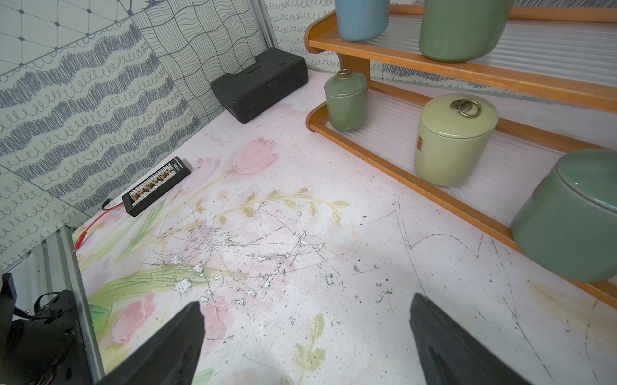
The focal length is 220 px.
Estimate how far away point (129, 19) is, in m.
0.46
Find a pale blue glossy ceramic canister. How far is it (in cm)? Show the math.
Position in the image: (363, 16)
Endpoints: (337, 20), (388, 20)
Span in pixels = 388 − 337 = 51 px
True span ≈ 7.1 cm
Distance = focal length × true span / span in pixels = 220 × 7.1 / 51 = 30.6 cm
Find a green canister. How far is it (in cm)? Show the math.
Position in the image: (345, 87)
Endpoints: (326, 100), (366, 100)
Span in pixels = 366 − 326 = 40 px
True span ≈ 7.1 cm
Distance = focal length × true span / span in pixels = 220 × 7.1 / 40 = 39.0 cm
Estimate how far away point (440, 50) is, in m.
0.22
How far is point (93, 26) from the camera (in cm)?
43.0
